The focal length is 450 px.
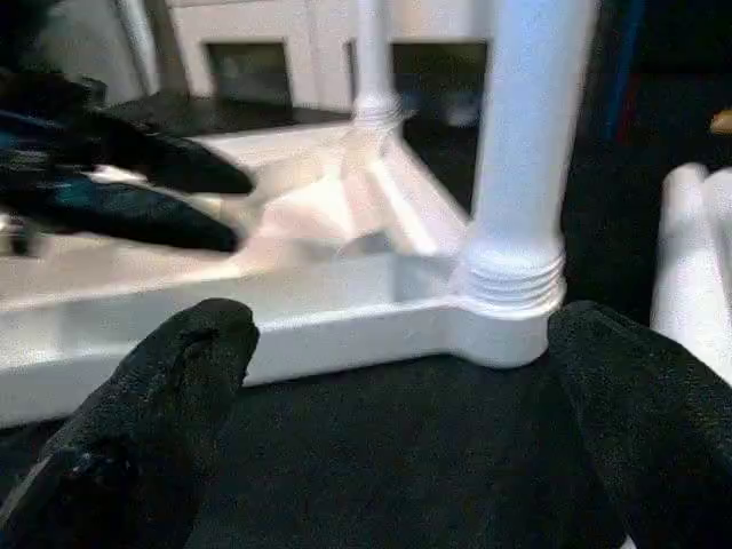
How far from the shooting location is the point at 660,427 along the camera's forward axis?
6.7cm

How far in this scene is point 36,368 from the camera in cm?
22.1

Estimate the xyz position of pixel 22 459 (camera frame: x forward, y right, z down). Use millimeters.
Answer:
(208, -160, 84)

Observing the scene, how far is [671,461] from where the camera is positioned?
0.065 metres

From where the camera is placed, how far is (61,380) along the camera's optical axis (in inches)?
8.83

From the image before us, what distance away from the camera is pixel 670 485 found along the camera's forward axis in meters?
0.065

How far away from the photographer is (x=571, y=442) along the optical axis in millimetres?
195

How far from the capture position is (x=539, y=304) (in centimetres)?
22.7

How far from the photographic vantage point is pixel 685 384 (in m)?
0.067

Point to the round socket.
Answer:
[503, 303]
